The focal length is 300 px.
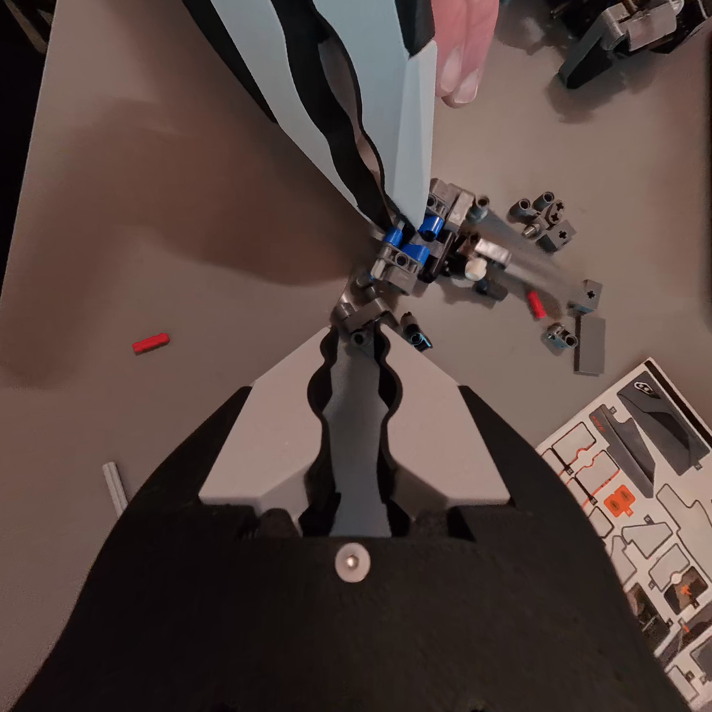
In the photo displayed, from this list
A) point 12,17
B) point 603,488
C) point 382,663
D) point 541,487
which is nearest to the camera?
point 382,663

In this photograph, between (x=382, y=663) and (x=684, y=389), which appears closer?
(x=382, y=663)

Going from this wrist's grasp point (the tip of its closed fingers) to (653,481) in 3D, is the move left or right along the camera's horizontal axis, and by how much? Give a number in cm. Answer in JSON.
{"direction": "right", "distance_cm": 16.4}

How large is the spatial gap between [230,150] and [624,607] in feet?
0.705

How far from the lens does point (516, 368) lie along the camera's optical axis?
16.7 cm

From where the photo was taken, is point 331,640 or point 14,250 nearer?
point 331,640

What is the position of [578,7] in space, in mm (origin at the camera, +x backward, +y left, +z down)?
(-175, -130, -203)

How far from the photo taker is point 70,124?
0.490ft

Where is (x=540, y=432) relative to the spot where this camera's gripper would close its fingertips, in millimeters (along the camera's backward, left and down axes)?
(-13, -102, 57)

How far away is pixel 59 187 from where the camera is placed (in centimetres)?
14.7

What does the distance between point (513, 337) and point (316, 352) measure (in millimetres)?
118

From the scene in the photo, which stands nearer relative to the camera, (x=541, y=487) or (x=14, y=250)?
(x=541, y=487)

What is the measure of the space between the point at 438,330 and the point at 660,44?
0.202 meters

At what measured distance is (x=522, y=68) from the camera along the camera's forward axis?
18.1cm

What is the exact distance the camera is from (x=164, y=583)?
0.047 meters

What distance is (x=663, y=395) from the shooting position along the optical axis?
17.2cm

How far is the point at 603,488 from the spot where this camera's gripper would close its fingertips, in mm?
160

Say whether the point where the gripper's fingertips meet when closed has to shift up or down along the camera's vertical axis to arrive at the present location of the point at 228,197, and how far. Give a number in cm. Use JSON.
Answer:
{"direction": "up", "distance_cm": 6.8}

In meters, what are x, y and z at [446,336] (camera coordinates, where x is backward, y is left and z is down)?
(-0.164, -0.050, -0.010)

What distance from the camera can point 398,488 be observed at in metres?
0.072

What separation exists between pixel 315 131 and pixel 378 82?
33mm

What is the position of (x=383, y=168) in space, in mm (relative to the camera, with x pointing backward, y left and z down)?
(-115, -11, -72)

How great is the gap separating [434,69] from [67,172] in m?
0.176

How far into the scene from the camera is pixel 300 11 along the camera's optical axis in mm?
98

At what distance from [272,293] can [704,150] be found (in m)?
0.286

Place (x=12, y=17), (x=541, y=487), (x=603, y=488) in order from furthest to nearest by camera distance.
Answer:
(x=12, y=17) → (x=603, y=488) → (x=541, y=487)

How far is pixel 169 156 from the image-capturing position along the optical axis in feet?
0.505
